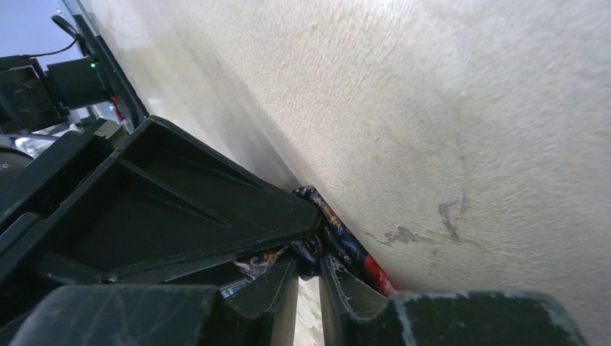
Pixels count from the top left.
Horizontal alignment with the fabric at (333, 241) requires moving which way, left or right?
Going by the photo, right.

